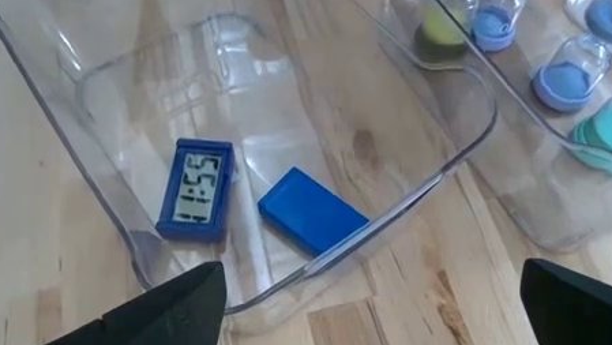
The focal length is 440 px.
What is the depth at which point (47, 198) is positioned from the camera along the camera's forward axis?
284 millimetres

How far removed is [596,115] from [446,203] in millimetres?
125

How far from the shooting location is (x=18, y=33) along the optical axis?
0.354m

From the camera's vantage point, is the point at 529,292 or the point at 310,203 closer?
the point at 529,292

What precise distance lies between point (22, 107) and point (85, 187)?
8.3 centimetres

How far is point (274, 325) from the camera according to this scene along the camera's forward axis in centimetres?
24.5

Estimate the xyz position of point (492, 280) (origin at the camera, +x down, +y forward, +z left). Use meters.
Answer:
(0.066, 0.258, -0.114)

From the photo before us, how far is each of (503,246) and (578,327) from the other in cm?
20.3

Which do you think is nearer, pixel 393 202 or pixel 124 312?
pixel 124 312

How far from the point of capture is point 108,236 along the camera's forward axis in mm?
272

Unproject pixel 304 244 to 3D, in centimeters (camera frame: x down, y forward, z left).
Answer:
(4.2, 25.3, 0.0)

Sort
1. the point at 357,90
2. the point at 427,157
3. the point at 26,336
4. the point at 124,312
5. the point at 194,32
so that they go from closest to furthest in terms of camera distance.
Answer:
1. the point at 124,312
2. the point at 26,336
3. the point at 427,157
4. the point at 357,90
5. the point at 194,32

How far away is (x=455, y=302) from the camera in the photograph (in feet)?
0.823

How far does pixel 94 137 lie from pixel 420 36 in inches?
9.81

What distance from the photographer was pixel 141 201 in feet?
0.929

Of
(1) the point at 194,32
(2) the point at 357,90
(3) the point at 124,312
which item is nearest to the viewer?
(3) the point at 124,312

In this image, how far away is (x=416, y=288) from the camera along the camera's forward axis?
255mm

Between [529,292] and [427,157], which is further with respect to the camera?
[427,157]

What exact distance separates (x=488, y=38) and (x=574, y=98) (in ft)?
0.263

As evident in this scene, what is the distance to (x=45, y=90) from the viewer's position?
0.327 m

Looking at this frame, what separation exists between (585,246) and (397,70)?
183 millimetres

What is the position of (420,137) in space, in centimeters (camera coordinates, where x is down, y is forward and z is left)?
(-2.5, 31.0, -8.2)

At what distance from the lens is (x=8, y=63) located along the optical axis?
339 mm
